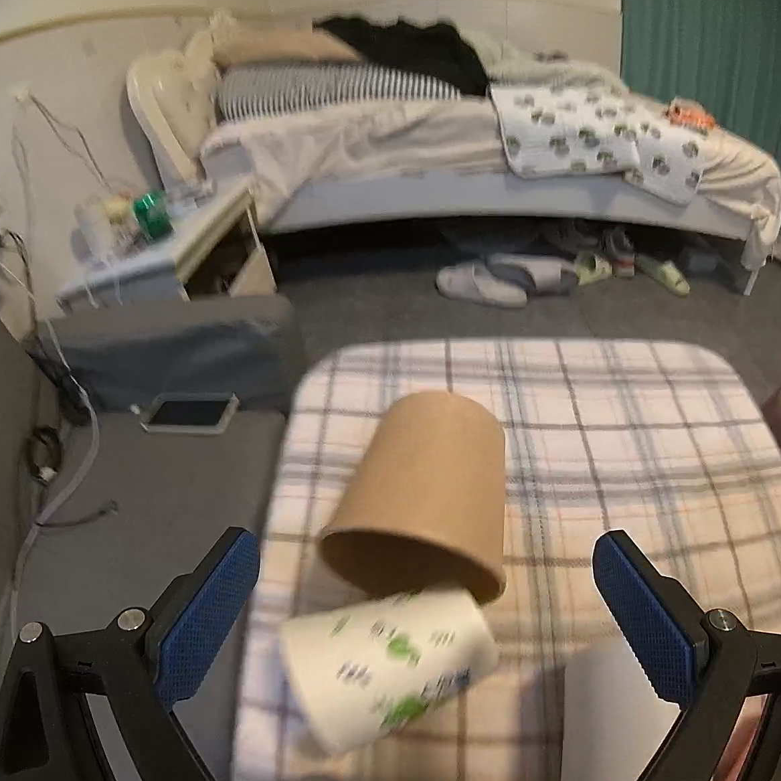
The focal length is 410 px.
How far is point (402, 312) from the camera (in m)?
1.206
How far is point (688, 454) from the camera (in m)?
0.256
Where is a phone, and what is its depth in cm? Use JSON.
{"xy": [189, 415], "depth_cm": 56.8}
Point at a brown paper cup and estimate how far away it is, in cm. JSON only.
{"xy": [419, 514], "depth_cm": 15.5}
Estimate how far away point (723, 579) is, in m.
0.195
